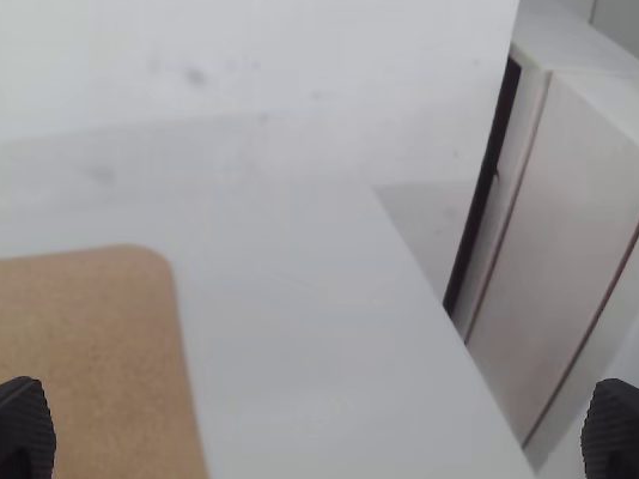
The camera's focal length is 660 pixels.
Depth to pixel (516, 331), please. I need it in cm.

Pixel (516, 331) sits about 99.6cm away.

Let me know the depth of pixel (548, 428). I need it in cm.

Estimated at 92.3cm.

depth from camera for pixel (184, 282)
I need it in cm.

The depth is 46.4cm.

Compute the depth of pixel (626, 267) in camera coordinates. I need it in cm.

71.1cm from the camera.

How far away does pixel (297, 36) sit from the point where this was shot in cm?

Roughly 70.4cm.

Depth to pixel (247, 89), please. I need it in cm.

Roughly 73.1cm.

